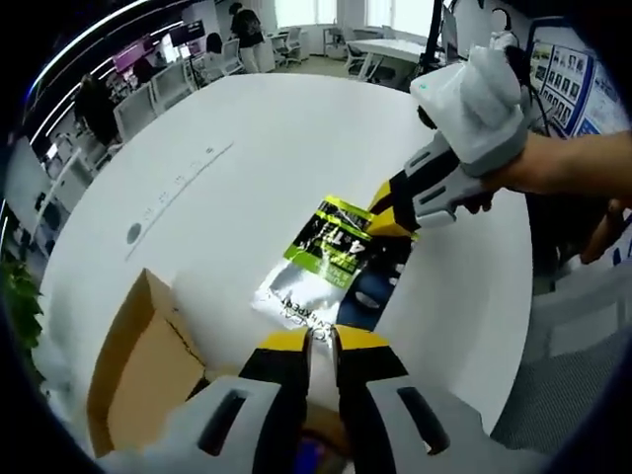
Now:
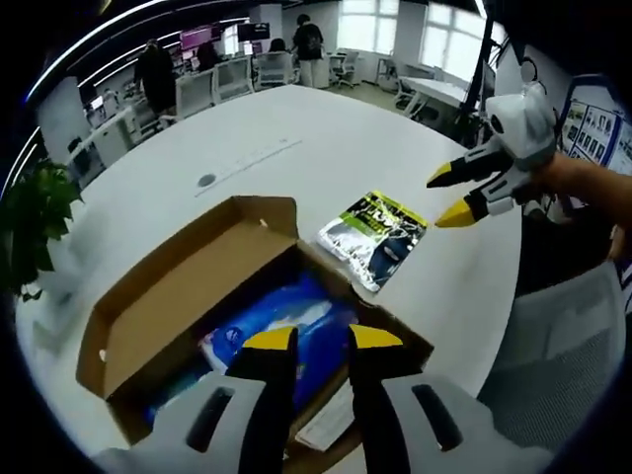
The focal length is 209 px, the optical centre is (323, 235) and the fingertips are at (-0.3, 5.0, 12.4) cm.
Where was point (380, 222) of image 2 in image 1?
[344, 250]
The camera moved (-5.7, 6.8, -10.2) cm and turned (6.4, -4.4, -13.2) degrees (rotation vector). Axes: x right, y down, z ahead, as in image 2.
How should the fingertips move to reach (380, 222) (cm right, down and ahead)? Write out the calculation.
Match in image 1: (344, 250)
Lens distortion: small
With the camera's turn undone = (344, 250) rotated by (-6.4, 4.4, 13.2) degrees = (354, 280)
Disparity in y = 280 - 222 = 58 px
Pixels from centre = 280 - 235 = 45 px
Depth = (focal length · move down - pixels from centre · move ahead) / disparity = (209 · 6.8 - 45 · (-10.2)) / 58 = (1421.2 - (-459)) / 58 = 1880.2 / 58 = 32.4 cm
Right of the camera ≈ 9.1 cm
Down from the camera ≈ -2.0 cm
Offset = (right, down, depth) - fingertips = (9.1, -2.0, 32.4) - (-0.3, 5.0, 12.4) = (9.4, -7.0, 20.0) cm
Between the fingers? no
